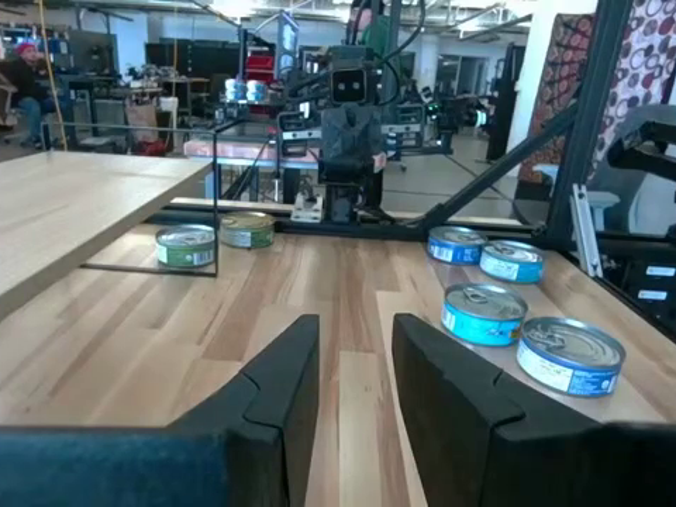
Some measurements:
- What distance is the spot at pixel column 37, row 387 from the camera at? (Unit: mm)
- Roughly 352 millimeters.
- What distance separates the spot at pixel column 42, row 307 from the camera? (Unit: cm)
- Roughly 47.1 centimeters.
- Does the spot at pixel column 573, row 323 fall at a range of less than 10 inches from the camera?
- No.
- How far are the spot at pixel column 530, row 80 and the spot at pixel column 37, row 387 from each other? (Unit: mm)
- Roughly 3806 millimeters.
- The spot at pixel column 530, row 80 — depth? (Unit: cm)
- Roughly 346.9 centimeters.
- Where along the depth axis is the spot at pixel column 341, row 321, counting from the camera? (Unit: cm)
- Roughly 49.0 centimeters.
